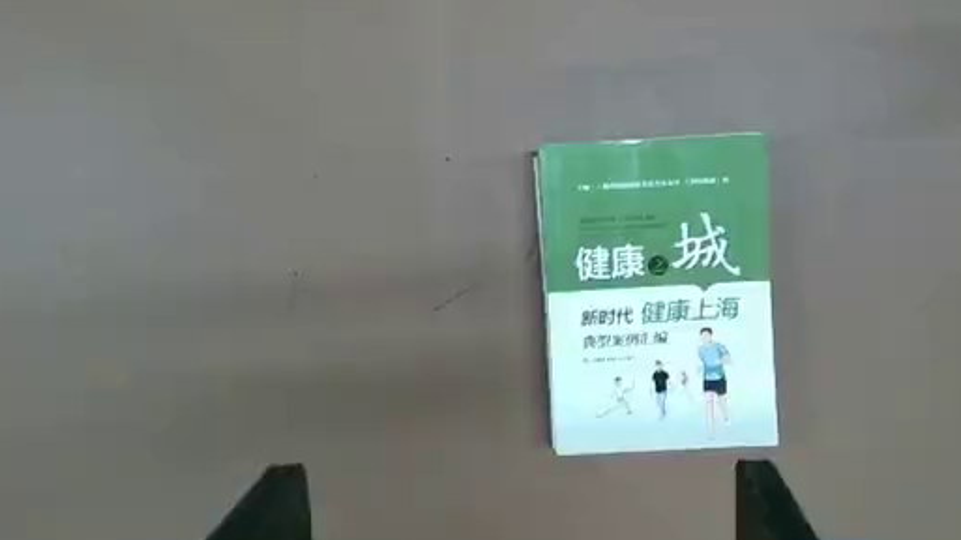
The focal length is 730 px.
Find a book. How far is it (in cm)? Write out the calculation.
Location: (654, 225)
Opposite edges: (650, 139), (663, 448)
Span in the image = √((663 − 650)² + (448 − 139)²) = 309 px
True span ≈ 23.9 cm
Distance = focal length × true span ÷ span in the image = 730 × 23.9 ÷ 309 = 56.5 cm
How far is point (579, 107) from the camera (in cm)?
59.1
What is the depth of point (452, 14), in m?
0.587
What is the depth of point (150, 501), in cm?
59.3
